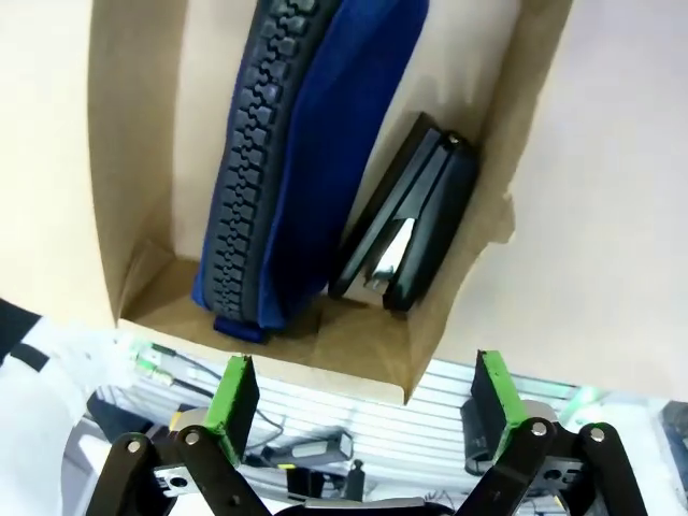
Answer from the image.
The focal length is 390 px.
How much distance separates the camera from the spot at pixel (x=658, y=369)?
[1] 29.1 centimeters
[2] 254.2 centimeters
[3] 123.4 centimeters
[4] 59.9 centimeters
[1] 29.1 centimeters
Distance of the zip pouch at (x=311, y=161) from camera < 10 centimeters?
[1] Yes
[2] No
[2] No
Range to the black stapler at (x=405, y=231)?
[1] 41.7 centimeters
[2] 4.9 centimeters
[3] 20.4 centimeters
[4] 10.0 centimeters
[3] 20.4 centimeters
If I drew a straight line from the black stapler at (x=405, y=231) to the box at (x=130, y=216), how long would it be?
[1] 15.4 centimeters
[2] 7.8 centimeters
[1] 15.4 centimeters
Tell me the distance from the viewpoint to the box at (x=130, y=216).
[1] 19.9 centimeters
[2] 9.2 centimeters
[1] 19.9 centimeters
